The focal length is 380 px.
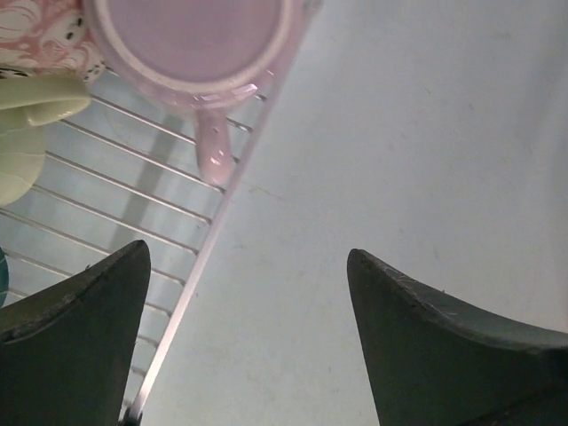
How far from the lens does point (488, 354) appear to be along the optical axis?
0.065m

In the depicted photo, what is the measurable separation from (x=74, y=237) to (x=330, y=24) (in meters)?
0.272

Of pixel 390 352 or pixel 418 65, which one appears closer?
pixel 390 352

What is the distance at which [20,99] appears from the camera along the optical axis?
0.173m

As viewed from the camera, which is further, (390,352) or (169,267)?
(169,267)

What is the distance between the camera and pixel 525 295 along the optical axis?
0.384 m

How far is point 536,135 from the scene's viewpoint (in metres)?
0.377

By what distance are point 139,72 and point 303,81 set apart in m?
0.180

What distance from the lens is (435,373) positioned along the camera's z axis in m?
0.083

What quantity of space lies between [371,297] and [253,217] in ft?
0.662

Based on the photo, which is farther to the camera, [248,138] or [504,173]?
[504,173]

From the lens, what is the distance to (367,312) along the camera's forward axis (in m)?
0.128

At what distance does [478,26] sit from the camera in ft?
1.170

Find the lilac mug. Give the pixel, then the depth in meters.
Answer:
[192, 44], 0.174 meters

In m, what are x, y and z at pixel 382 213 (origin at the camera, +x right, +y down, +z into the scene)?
(0.085, 0.000, 0.344)

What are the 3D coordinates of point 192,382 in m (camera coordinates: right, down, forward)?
(-0.077, 0.142, 0.312)

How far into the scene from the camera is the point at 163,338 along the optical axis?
305 millimetres

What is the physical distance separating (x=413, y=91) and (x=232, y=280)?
227 millimetres
